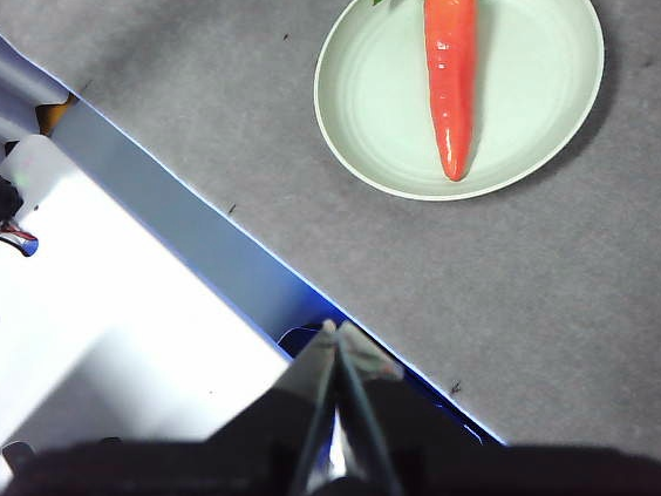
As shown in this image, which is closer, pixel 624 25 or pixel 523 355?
pixel 523 355

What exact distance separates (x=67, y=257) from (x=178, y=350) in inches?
5.70

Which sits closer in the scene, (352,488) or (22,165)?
(352,488)

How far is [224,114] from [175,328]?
0.605ft

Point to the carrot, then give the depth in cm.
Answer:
(449, 72), 36.0 cm

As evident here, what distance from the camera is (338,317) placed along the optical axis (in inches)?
16.32

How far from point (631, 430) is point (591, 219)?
0.13 m

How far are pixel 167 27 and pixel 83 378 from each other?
1.064ft

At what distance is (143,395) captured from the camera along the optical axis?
0.41 meters

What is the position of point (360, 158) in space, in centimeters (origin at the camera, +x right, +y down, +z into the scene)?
(2.2, -6.6, 39.0)

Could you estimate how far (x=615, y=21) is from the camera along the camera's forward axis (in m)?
0.36

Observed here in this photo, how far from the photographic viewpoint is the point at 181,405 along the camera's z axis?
0.40 meters

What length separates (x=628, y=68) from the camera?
350 millimetres

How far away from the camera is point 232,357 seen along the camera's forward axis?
0.39m

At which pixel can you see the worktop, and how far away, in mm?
(587, 311), 321 mm

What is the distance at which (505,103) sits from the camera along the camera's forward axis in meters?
0.37

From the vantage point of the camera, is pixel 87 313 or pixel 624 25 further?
pixel 87 313

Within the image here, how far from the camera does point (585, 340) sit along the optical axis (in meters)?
0.32

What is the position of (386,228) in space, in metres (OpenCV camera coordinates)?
(0.040, -0.014, 0.379)
